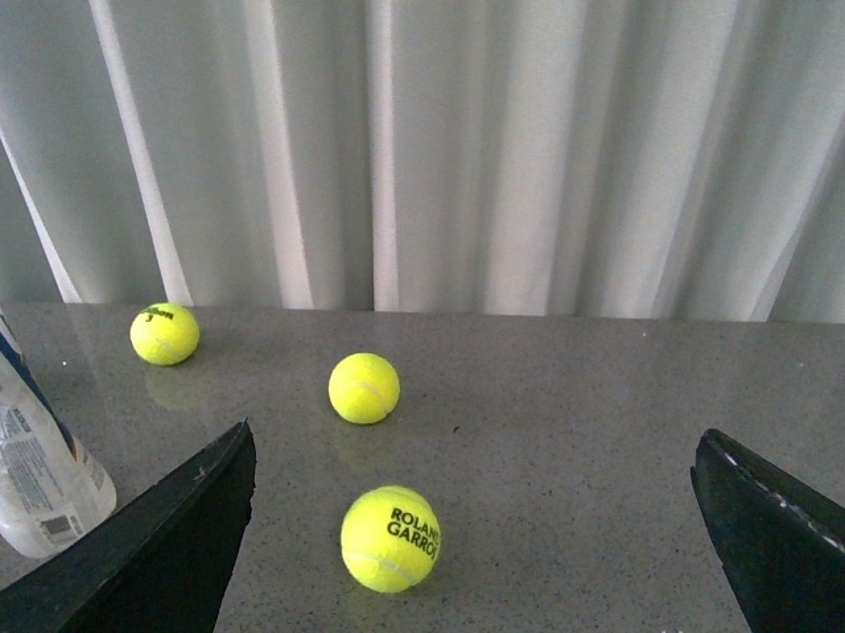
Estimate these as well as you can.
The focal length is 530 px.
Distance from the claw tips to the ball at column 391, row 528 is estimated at 10.2 in.
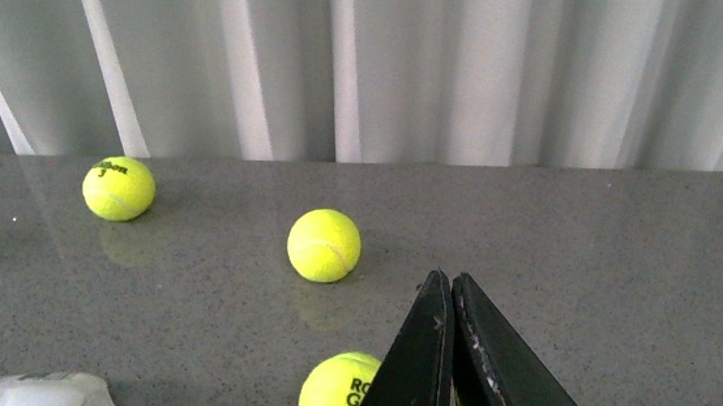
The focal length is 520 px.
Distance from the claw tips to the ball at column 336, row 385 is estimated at 9.9 in.
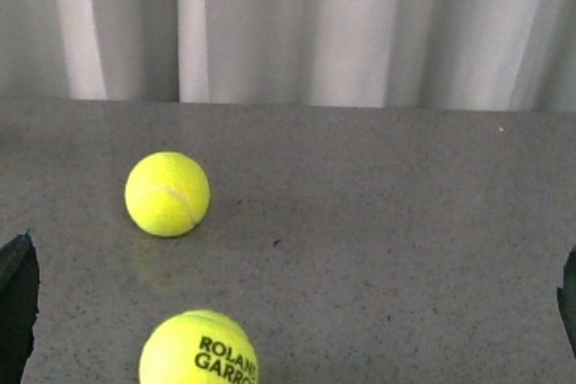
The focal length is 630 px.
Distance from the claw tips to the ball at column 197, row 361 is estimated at 10.1 in.
